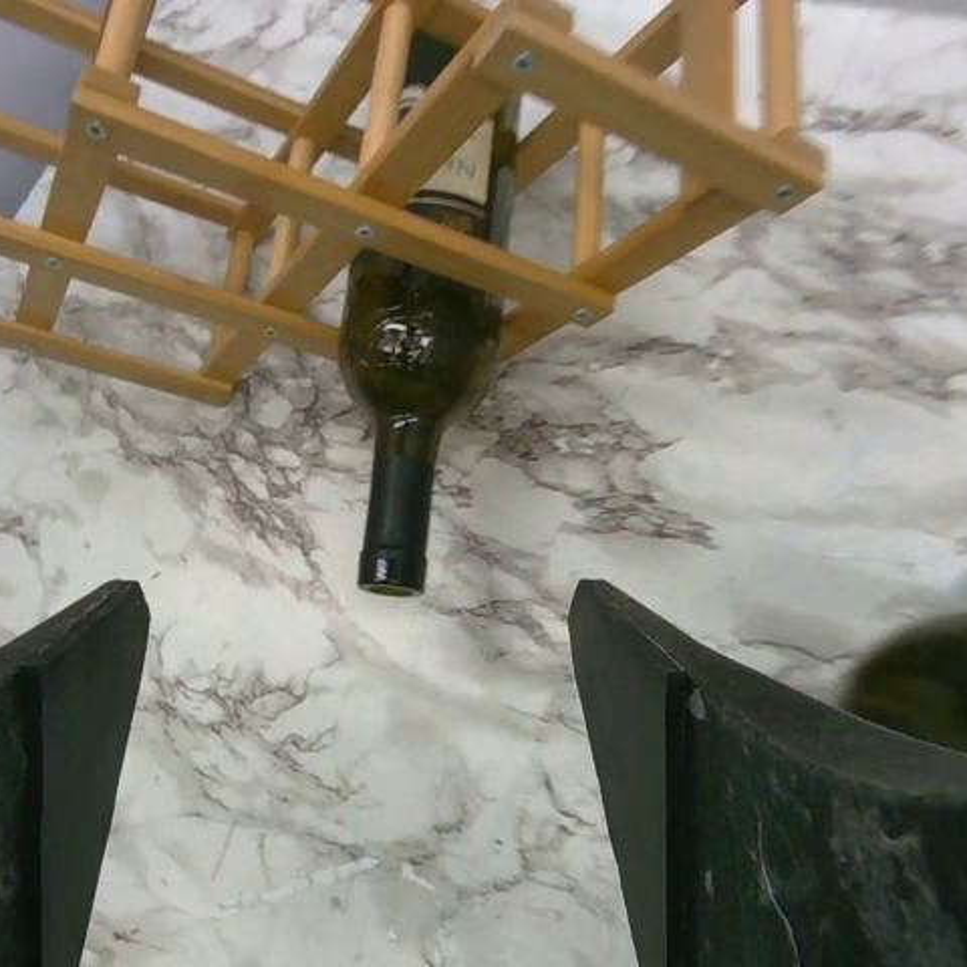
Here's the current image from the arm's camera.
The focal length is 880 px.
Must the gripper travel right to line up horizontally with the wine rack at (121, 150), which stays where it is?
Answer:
no
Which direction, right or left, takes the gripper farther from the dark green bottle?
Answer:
left
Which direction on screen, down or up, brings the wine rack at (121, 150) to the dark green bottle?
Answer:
down
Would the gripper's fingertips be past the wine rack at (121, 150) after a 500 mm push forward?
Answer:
yes
